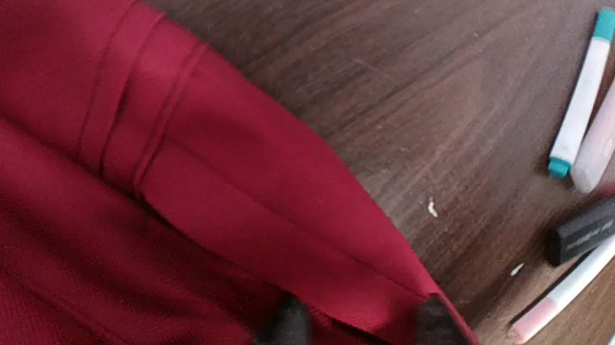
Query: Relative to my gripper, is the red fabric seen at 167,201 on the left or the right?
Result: Left.
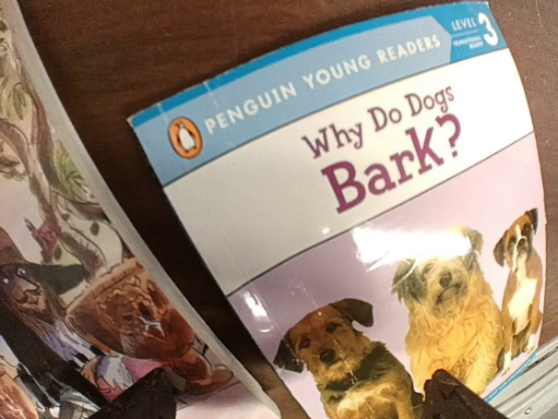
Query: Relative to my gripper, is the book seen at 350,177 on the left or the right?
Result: Right.
